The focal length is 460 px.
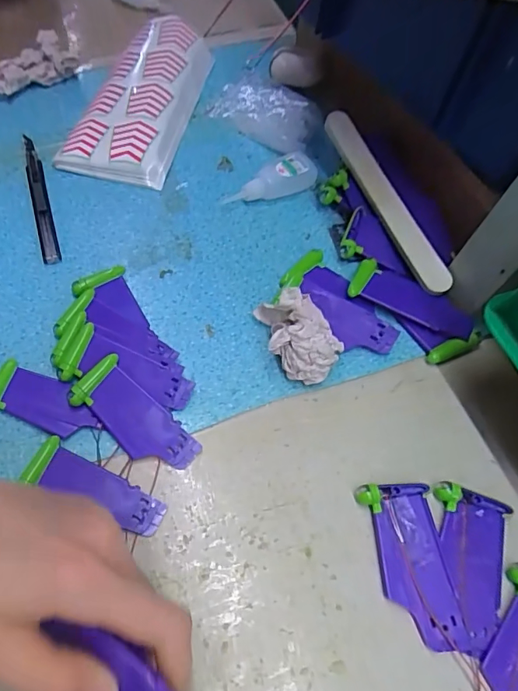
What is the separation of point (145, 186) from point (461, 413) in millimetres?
314

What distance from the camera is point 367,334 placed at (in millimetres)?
358

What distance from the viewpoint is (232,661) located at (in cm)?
24.5

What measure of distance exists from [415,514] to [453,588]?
0.140 ft

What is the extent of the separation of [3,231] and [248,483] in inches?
11.48

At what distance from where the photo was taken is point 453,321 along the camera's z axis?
0.370 meters

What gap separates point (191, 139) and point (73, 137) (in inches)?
4.46

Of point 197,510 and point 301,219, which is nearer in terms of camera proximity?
point 197,510

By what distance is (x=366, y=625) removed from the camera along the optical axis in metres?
0.265

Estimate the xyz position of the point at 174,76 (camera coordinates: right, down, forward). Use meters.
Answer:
(-0.089, -0.261, 0.465)

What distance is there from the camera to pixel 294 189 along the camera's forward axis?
43.0 centimetres

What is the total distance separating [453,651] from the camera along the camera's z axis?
264mm

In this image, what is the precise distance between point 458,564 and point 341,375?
0.135m

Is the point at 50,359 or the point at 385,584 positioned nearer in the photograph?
the point at 385,584

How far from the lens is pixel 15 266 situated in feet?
1.159

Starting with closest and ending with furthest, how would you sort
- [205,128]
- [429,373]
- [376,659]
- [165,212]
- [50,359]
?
[376,659] < [50,359] < [429,373] < [165,212] < [205,128]

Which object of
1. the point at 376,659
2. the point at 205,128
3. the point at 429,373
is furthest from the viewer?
the point at 205,128

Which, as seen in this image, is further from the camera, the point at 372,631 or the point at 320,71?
the point at 320,71

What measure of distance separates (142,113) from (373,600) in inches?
16.79

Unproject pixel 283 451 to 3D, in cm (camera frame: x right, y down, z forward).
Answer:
(1.3, 7.3, 31.2)

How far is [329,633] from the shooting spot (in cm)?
26.0

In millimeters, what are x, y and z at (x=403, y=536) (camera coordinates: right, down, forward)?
(82, 117, 290)

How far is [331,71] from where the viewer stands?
48.9 centimetres
